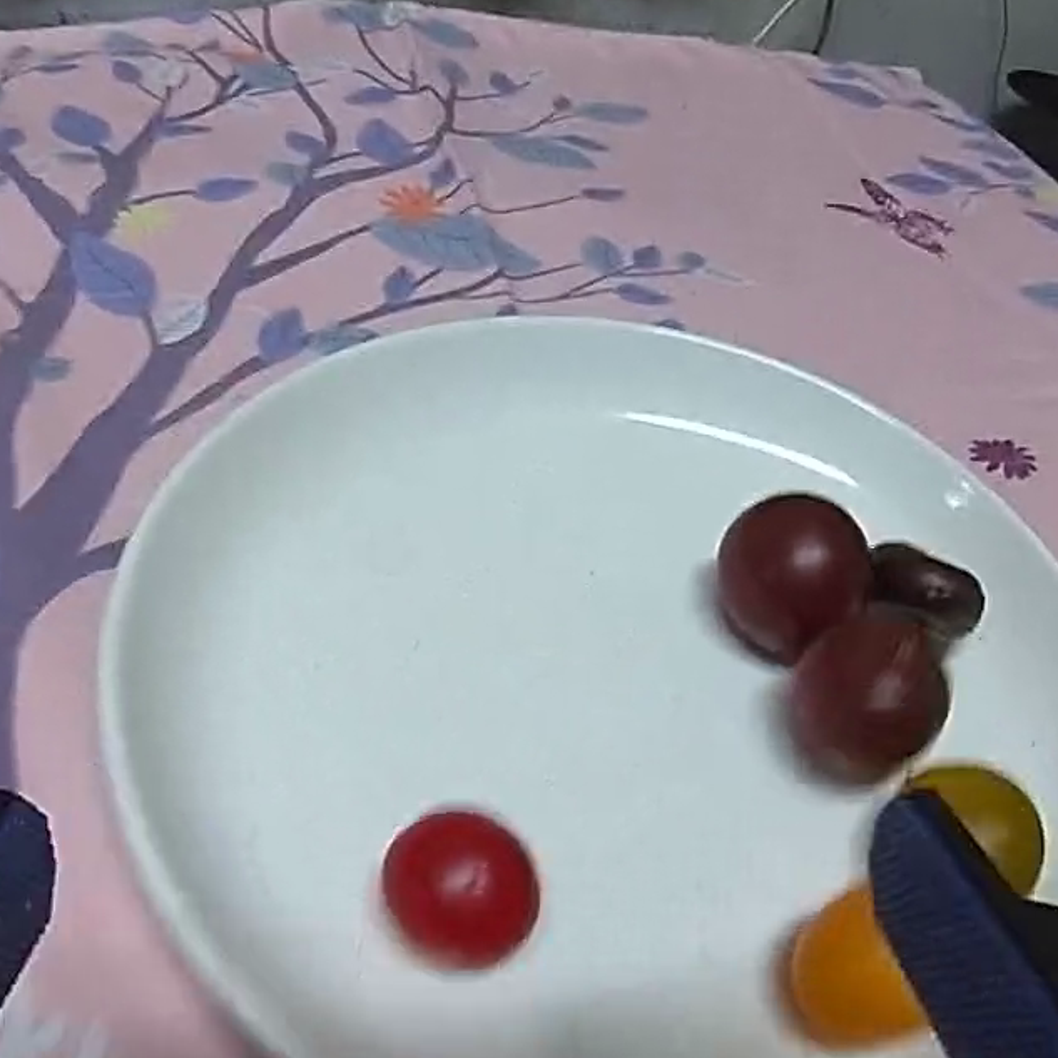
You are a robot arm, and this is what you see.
Question: how wide would u say the red tomato is
(Unit: inches) Format: JSON
Answer: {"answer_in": 1.1}

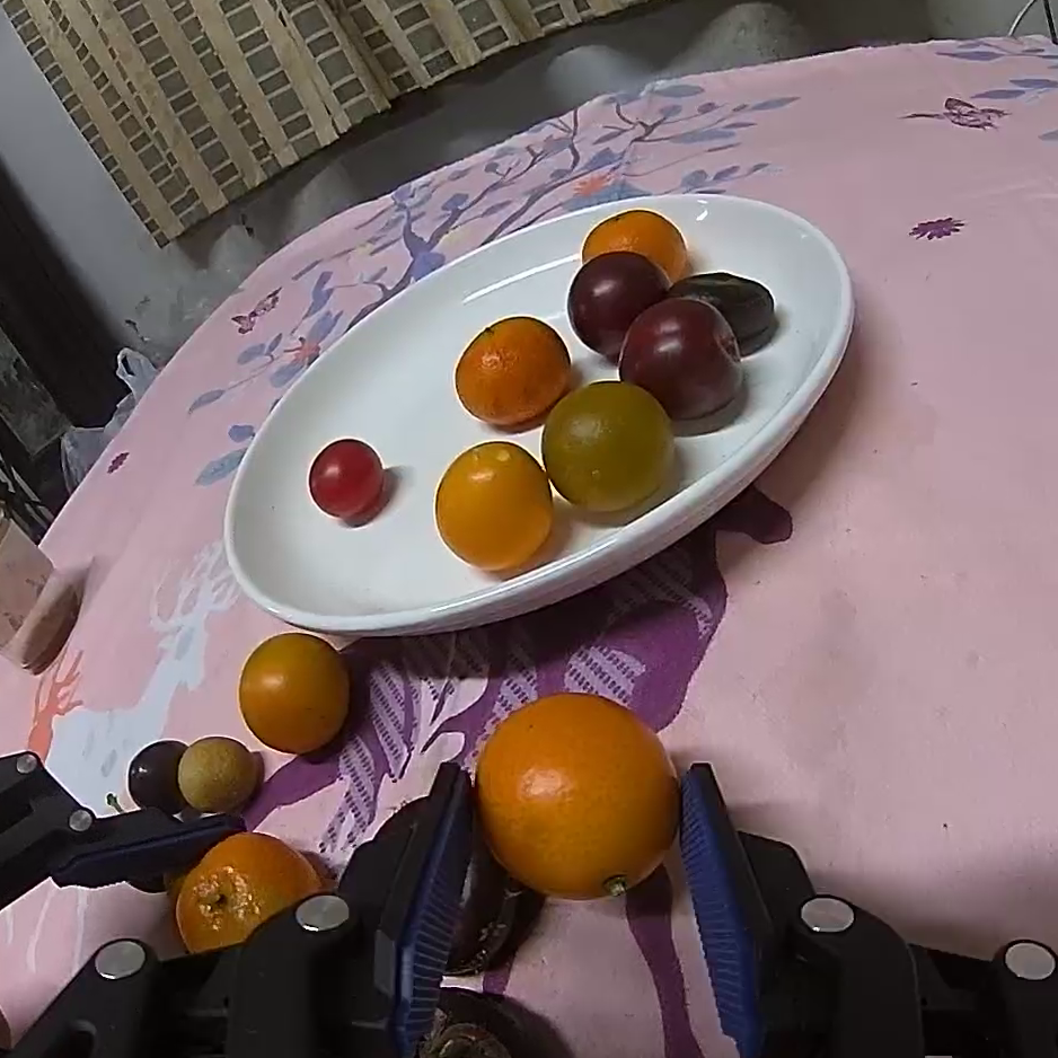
Question: how wide would u say the orange at (575, 788) is
(Unit: inches) Format: JSON
Answer: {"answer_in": 1.4}

